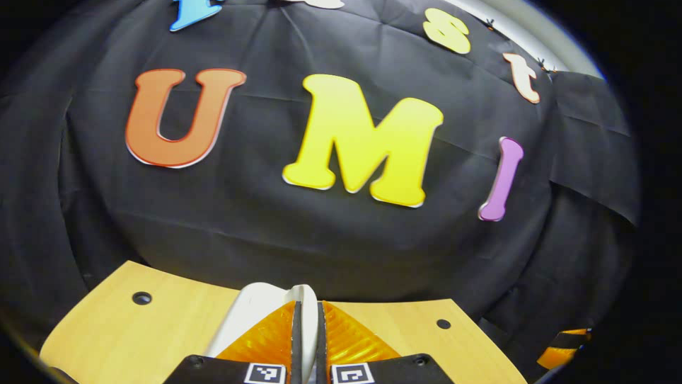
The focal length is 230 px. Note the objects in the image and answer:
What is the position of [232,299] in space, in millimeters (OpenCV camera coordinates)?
(-265, 302, 456)

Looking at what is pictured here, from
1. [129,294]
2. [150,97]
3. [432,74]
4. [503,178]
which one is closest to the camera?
[129,294]

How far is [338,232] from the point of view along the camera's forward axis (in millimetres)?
519

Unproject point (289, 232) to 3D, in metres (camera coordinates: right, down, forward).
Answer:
(-0.117, 0.103, 0.496)

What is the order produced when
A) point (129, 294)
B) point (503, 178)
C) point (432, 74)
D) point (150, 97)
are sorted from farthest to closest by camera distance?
point (503, 178) → point (432, 74) → point (150, 97) → point (129, 294)

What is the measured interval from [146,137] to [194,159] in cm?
15.9

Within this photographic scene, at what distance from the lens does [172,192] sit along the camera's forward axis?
42.0 centimetres

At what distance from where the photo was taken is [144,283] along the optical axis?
0.36 meters

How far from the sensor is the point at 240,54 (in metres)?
0.41

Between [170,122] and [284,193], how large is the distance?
0.34 m

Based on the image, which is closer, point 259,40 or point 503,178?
point 259,40

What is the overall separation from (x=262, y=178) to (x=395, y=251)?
0.39 meters

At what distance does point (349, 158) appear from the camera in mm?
490

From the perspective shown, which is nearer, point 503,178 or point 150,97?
point 150,97

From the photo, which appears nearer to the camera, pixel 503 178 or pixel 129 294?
pixel 129 294

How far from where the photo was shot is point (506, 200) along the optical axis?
628 millimetres

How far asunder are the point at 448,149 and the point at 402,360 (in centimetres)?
58.4

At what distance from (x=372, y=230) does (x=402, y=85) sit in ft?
1.35

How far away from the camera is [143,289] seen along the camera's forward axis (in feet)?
1.11

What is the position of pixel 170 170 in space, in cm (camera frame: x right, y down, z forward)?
(-38.7, -6.6, 41.2)

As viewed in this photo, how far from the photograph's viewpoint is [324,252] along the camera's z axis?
523mm

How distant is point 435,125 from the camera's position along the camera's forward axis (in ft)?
1.71

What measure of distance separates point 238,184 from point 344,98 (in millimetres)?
319
